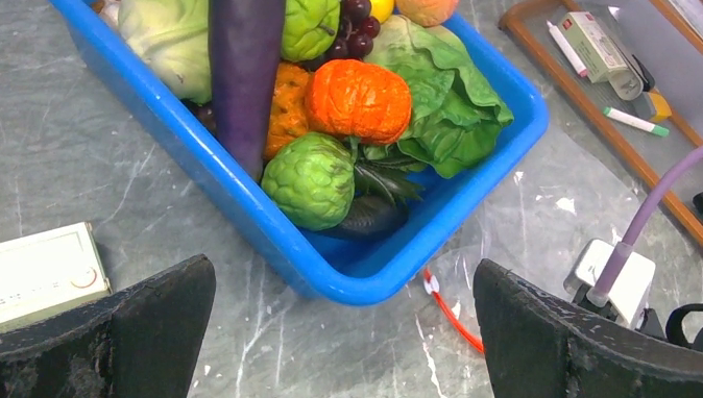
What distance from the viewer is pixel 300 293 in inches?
15.64

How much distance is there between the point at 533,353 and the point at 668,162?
0.722 meters

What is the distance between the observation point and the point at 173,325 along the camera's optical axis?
0.385 ft

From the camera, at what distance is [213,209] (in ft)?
1.343

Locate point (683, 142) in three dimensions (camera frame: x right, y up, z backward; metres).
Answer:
(0.523, 0.089, -0.695)

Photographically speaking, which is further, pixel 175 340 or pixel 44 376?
pixel 175 340

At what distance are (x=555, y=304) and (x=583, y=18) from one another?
2.367 feet

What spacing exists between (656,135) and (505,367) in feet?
2.372

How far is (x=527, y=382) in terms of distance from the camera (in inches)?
3.85

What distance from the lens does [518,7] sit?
676 mm

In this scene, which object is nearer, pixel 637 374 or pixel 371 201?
pixel 637 374

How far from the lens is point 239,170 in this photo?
294 millimetres

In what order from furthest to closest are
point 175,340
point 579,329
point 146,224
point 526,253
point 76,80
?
point 526,253, point 76,80, point 146,224, point 175,340, point 579,329

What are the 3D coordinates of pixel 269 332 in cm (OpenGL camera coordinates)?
(-6.9, -11.3, -37.6)

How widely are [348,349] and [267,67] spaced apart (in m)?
0.242

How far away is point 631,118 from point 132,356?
73.8cm

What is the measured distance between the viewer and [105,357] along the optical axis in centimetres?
8.6

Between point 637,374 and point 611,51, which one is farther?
point 611,51

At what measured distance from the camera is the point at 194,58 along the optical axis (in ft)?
1.051

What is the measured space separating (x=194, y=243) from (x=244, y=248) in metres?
0.043

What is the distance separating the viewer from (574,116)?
655 mm

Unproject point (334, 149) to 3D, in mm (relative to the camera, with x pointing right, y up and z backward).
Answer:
(-12, 35, -327)

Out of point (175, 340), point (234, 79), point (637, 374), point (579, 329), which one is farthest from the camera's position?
point (234, 79)
